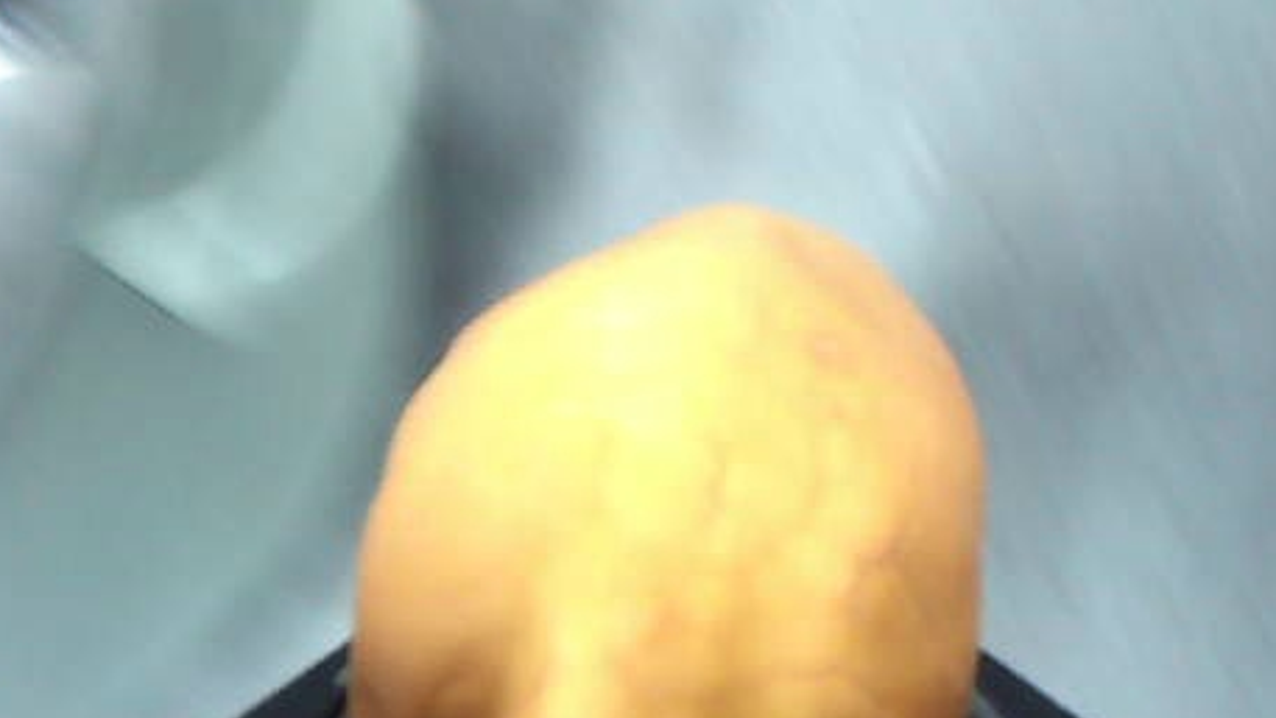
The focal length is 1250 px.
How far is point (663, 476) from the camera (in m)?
0.086
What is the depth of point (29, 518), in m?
0.198
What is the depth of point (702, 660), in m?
0.082
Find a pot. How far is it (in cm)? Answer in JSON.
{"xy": [110, 308], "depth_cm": 19.0}
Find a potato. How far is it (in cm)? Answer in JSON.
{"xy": [665, 643], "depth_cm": 8.2}
